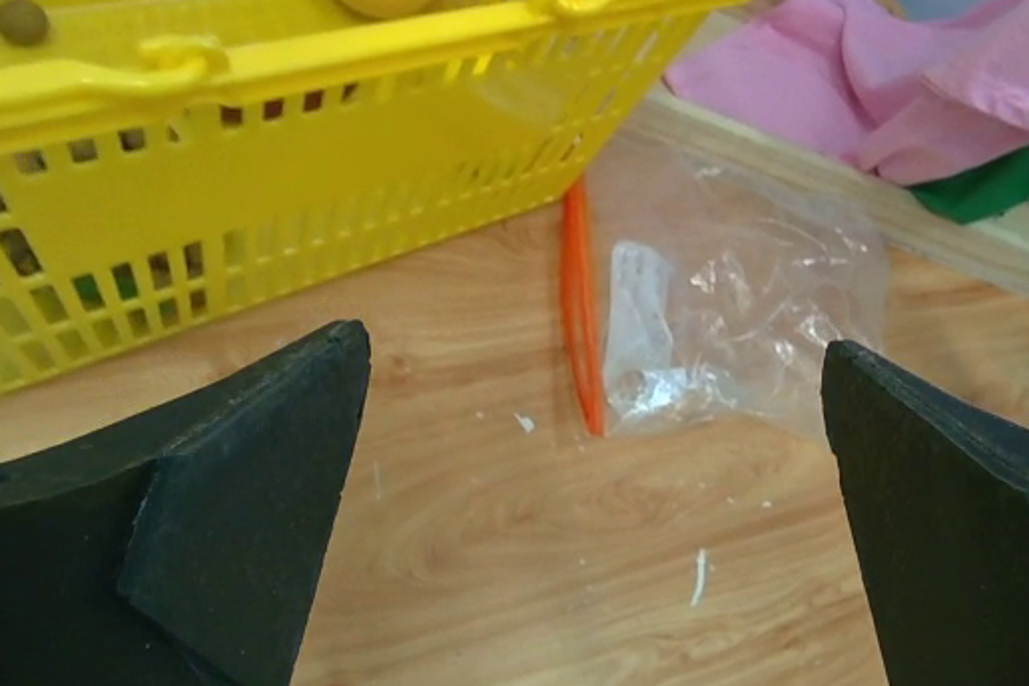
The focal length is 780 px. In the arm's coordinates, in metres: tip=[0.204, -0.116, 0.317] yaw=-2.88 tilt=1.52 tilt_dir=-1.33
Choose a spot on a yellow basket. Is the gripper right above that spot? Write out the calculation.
Yellow basket: at (216, 144)
Going straight down, the gripper lands at: (376, 636)
Error right in the picture: about -0.108 m
Error up in the picture: about 0.128 m
Picture right, in the arm's axes = (cos(yaw), sin(yaw)) = (cos(-2.88), sin(-2.88)) = (-0.966, -0.259)
Picture up, in the arm's axes = (-sin(yaw), cos(yaw)) = (0.259, -0.966)
Move = error right * picture right + error up * picture up = -0.108 * (-0.966, -0.259) + 0.128 * (0.259, -0.966) = (0.137, -0.096) m
Goal = tip + move = (0.204, -0.116) + (0.137, -0.096) = (0.341, -0.212) m
Distance to move = sqrt(0.137^2 + (-0.096)^2) = 0.167 m
Lined up (within 0.02 m)? 0.167 >= 0.02, so no
